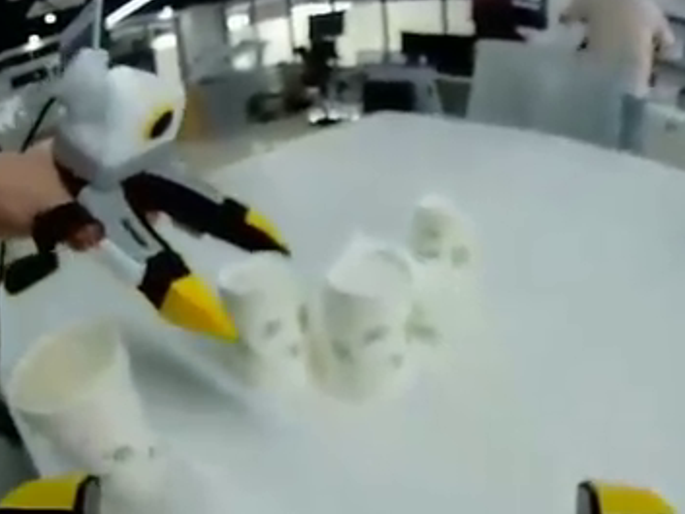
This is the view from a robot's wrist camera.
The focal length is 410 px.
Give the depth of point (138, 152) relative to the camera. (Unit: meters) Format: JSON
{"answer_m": 0.229}
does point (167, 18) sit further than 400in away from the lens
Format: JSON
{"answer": false}
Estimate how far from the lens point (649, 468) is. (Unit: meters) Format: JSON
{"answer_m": 0.185}
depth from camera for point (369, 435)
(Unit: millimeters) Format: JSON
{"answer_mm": 242}
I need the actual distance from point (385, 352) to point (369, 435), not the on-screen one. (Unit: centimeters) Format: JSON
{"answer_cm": 5.5}
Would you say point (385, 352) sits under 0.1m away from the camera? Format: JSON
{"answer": false}
